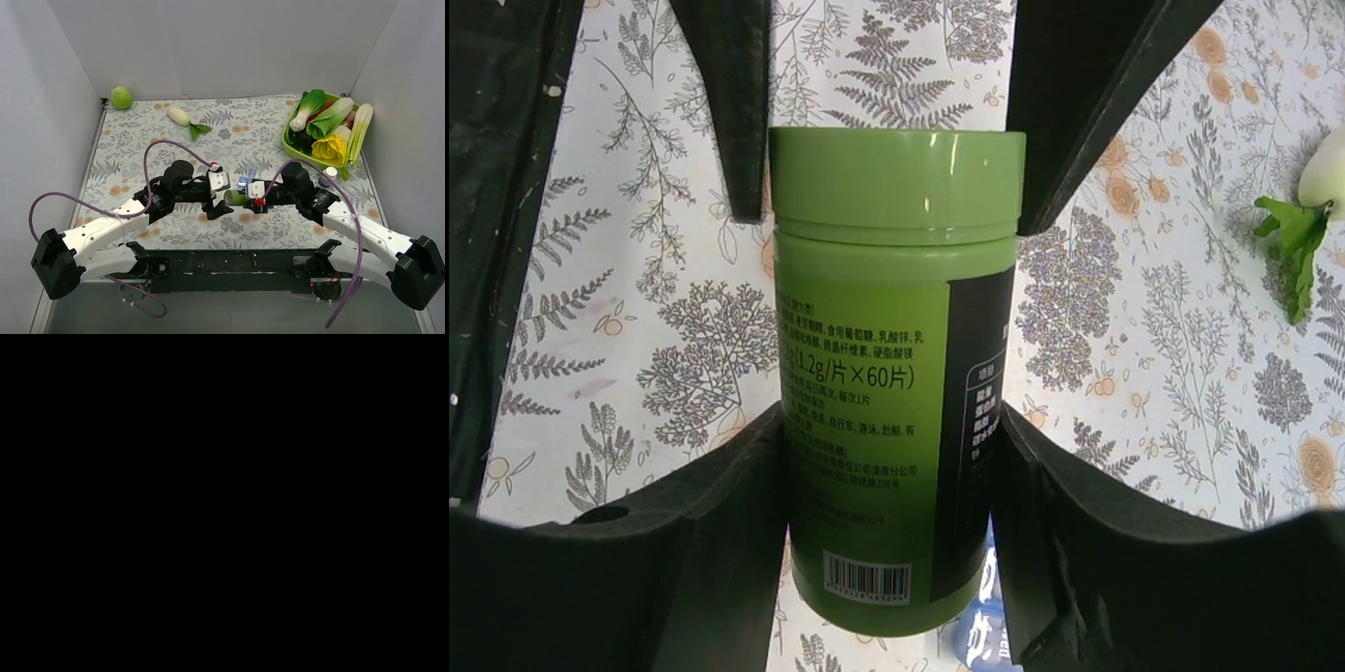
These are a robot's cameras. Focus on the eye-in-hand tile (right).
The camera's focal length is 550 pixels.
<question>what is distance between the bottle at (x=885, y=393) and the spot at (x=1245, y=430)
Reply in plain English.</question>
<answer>Between the bottle at (x=885, y=393) and the spot at (x=1245, y=430), the distance is 384 mm.</answer>
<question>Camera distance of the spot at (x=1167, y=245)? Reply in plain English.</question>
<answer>The estimated depth of the spot at (x=1167, y=245) from the camera is 399 mm.</answer>
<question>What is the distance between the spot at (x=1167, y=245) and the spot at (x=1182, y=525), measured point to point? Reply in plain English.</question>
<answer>In the real scene, the spot at (x=1167, y=245) and the spot at (x=1182, y=525) are separated by 380 mm, point to point.</answer>
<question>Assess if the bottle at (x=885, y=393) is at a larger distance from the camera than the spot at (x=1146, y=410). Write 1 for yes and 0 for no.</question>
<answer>0</answer>
